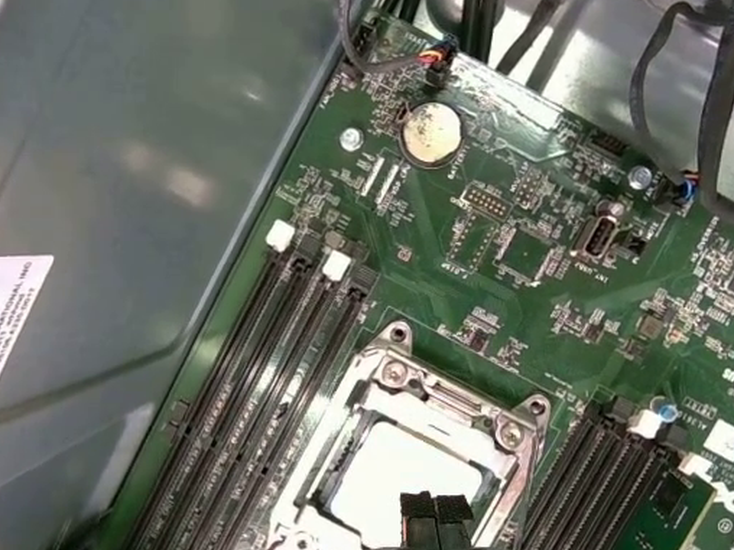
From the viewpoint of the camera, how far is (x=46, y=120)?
0.084m

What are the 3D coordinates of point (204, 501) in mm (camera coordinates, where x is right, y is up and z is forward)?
(-59, -83, 209)

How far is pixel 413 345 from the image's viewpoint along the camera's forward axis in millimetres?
202

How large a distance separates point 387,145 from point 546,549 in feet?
0.507

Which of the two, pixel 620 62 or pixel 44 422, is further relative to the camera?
pixel 620 62

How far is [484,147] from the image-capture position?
19.7 centimetres

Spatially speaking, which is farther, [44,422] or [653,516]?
[653,516]

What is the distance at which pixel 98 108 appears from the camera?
94 millimetres

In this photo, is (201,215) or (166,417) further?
(166,417)

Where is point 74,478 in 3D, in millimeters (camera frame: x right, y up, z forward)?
(-91, -64, 180)

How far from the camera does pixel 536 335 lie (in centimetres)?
19.8

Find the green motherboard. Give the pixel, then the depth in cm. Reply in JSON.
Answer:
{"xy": [545, 275], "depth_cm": 19.8}

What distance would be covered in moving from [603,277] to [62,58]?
0.173 m

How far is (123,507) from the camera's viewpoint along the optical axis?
21.1 cm

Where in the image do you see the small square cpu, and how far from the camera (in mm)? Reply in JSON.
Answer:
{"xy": [387, 464], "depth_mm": 196}

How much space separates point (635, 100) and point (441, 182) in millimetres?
80

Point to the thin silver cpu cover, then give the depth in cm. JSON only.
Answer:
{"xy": [437, 393], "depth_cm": 19.5}

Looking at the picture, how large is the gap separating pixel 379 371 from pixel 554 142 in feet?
0.328

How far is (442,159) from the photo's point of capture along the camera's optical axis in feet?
0.637

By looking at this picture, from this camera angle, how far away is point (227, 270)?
8.05 inches
